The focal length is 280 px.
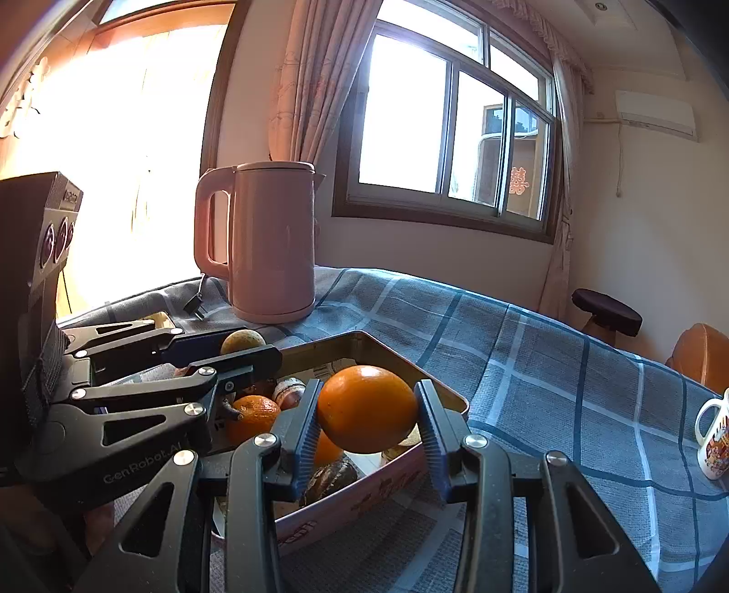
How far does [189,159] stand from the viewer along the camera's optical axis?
0.80 m

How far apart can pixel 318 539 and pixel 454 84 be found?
177.7cm

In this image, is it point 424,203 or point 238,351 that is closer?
point 238,351

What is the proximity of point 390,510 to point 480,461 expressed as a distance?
0.13 meters

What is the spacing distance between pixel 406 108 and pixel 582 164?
1.76 metres

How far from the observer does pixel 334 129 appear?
2.864 feet

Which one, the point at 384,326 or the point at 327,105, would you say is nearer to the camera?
the point at 384,326

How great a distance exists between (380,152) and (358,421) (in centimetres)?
134.3

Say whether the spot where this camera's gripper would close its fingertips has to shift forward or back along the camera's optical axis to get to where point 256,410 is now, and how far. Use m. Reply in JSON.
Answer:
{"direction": "forward", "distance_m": 0.052}

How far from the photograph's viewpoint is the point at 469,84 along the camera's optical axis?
116.3 centimetres

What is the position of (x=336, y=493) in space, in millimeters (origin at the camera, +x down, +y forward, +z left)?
(92, 122, 16)

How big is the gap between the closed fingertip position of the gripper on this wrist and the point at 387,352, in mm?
142

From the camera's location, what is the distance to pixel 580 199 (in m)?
1.74

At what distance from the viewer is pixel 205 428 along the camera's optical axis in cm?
8.0

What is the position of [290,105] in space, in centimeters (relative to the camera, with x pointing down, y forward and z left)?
(-74.6, 76.9, 27.7)

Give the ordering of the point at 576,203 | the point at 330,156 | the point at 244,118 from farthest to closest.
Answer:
the point at 576,203, the point at 330,156, the point at 244,118

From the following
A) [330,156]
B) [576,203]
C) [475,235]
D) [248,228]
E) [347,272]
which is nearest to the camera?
[248,228]

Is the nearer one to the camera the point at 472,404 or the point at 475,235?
the point at 472,404

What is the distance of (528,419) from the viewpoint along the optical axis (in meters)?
0.24

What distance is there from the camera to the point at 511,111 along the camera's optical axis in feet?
4.28

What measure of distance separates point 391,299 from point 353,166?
895 mm

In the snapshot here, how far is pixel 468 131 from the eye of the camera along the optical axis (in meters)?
1.31

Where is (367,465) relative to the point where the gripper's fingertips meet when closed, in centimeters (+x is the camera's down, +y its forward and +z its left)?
(7.7, 6.0, 0.1)

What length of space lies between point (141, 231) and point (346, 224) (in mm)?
957

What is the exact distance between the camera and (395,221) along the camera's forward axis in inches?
49.17

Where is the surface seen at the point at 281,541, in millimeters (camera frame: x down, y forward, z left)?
(120, 106, 45)

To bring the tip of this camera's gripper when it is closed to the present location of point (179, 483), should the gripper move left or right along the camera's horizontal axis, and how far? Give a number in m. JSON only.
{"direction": "left", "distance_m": 0.051}
